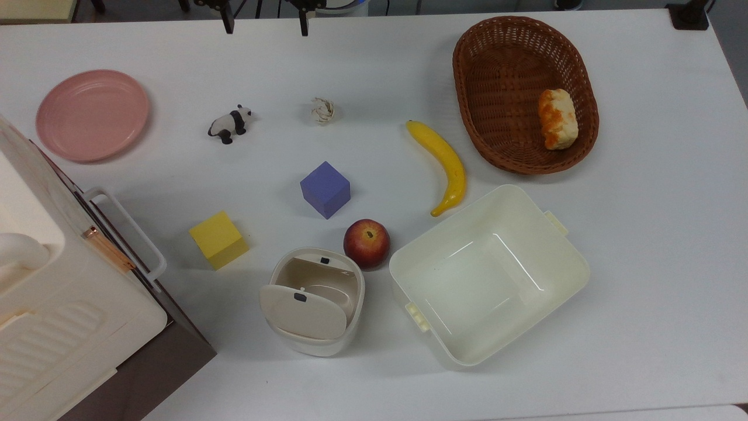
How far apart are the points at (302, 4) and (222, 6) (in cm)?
9.3
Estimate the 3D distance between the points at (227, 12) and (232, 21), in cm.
2.4
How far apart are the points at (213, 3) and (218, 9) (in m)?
0.009
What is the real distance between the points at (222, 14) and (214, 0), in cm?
1.9
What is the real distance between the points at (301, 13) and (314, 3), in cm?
2.4
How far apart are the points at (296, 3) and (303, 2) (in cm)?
0.8
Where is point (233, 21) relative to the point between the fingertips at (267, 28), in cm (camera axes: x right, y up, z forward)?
-4.2, 0.8, -0.4
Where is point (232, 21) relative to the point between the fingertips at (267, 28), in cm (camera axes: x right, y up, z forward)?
-4.2, 0.6, -0.8
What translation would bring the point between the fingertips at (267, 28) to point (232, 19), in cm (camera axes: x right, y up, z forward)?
-4.2, 0.9, -0.8
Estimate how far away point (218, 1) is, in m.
0.60
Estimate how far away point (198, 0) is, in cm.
59.7
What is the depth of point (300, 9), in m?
0.60
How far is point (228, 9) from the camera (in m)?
0.62
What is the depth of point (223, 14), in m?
0.61
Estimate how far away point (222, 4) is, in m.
0.60
